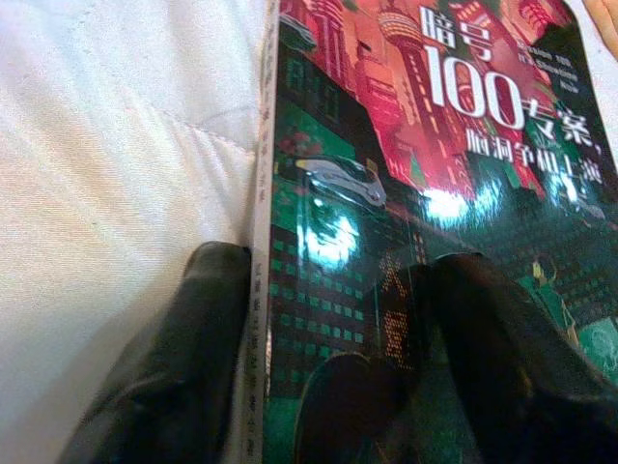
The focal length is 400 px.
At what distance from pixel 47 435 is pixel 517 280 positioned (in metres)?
0.12

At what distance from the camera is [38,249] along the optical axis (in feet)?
0.24

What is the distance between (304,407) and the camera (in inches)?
2.95

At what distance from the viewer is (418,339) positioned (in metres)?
0.09

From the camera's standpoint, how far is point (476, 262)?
90mm

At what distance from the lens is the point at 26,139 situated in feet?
0.25

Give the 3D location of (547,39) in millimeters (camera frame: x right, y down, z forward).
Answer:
(93, -76, 154)

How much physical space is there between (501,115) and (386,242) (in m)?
0.07

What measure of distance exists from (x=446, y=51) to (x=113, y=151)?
4.11 inches

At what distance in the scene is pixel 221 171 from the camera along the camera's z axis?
94mm

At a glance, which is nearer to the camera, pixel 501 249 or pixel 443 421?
pixel 443 421

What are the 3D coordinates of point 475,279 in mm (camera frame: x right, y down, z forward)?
(34, 10, 81)

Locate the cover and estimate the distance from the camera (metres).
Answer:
(415, 193), 0.110 metres

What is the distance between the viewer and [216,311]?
7.2 cm

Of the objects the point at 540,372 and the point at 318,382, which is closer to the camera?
the point at 540,372

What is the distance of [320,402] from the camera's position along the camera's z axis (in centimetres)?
7.7

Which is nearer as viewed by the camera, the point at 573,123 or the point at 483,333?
the point at 483,333
